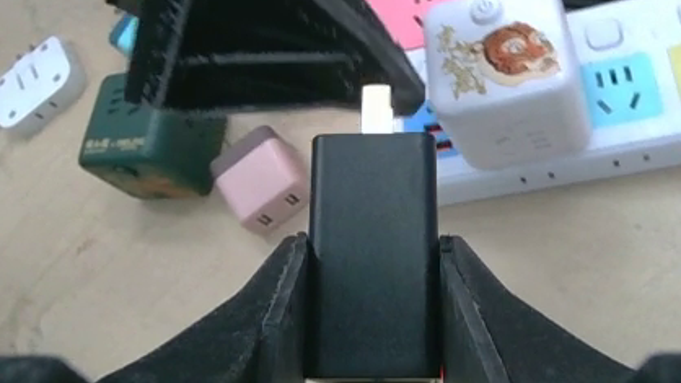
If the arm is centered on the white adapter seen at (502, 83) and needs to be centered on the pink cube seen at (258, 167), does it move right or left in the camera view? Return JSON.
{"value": "left"}
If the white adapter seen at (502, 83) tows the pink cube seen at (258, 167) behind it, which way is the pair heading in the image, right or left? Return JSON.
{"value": "right"}
